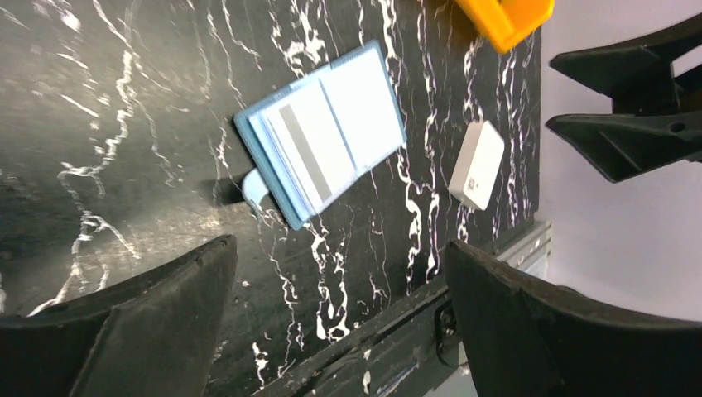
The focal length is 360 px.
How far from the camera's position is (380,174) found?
14.56 inches

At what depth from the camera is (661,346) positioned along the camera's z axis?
4.9 cm

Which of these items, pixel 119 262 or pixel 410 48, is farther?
pixel 410 48

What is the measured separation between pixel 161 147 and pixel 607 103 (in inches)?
26.08

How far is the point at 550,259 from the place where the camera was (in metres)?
0.725

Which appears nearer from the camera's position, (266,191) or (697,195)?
(266,191)

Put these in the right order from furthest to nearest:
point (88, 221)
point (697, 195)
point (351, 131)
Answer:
1. point (697, 195)
2. point (351, 131)
3. point (88, 221)

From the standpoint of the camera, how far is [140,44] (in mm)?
215

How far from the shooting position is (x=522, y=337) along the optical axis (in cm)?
8.6

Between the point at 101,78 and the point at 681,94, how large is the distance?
0.426 metres

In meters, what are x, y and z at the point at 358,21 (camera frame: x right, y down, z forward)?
(0.012, -0.166, 0.327)

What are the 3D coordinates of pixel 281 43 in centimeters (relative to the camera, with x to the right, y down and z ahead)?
(-4.9, -12.3, 27.7)

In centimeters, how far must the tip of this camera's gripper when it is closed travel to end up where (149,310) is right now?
7.9

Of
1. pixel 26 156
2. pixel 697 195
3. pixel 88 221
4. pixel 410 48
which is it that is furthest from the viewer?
pixel 697 195

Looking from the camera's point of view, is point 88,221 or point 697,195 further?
point 697,195

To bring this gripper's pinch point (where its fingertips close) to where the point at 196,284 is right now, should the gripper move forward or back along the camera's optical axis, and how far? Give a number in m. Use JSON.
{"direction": "back", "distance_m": 0.038}

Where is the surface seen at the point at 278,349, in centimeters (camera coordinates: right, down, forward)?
(-5.7, 12.7, 30.8)

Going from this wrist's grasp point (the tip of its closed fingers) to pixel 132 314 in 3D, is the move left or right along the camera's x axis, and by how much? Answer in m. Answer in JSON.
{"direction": "left", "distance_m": 0.044}

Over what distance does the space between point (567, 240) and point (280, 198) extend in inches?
24.97

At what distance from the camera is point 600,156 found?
0.984 ft

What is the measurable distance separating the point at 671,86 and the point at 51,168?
451 mm

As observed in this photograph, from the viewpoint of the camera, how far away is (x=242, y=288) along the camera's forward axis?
10.99 inches

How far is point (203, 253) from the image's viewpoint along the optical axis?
11.9 centimetres

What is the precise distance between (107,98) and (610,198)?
0.727 metres

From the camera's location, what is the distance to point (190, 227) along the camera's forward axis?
0.810 ft

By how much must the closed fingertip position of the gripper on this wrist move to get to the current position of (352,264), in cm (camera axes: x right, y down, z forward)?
(1.0, 4.4, 20.8)

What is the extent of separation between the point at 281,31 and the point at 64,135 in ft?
0.541
